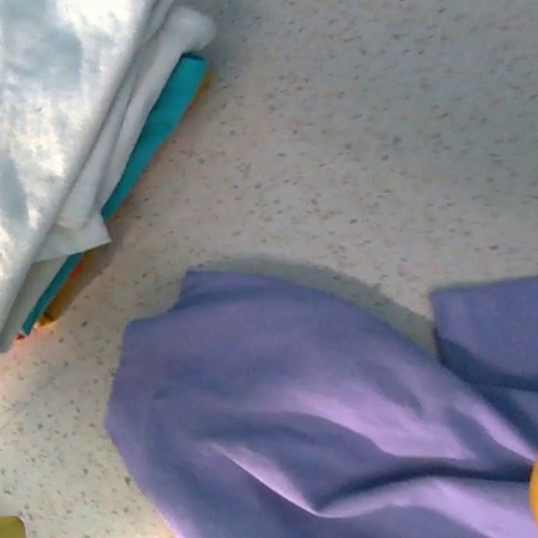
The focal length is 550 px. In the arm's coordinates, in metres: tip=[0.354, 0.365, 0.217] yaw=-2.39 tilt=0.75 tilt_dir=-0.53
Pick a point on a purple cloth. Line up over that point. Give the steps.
Purple cloth: at (359, 446)
Spot straight below the gripper: (358, 433)
Offset right in the image ≈ 0.000 m
Offset up in the image ≈ -0.006 m
Image right, in the arm's axes = (cos(yaw), sin(yaw)) = (cos(-2.39), sin(-2.39)) = (-0.731, -0.683)
Image up, in the arm's axes = (-sin(yaw), cos(yaw)) = (0.683, -0.731)
Move = offset right · image right + offset up · image up = 0.000 · (-0.731, -0.683) + (-0.006) · (0.683, -0.731) = (-0.004, 0.004) m
Goal = tip + move = (0.354, 0.365) + (-0.004, 0.004) = (0.350, 0.369) m
Length of the move = √((-0.004)² + 0.004²) = 0.006 m
Lined up to begin with (within 0.02 m)? 0.006 < 0.02, so yes
